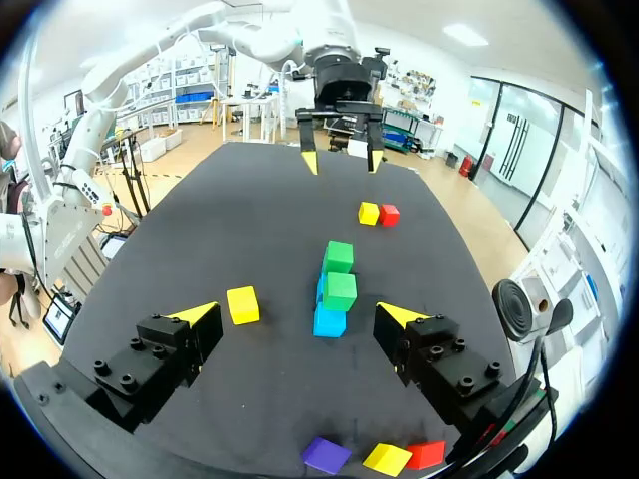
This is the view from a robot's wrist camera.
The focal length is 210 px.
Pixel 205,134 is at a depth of 2924mm.
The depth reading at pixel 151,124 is 2376mm.
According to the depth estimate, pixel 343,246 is 252mm from the camera.
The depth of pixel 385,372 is 199mm.
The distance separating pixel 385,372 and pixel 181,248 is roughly 325mm.
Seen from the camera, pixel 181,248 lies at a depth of 275mm.
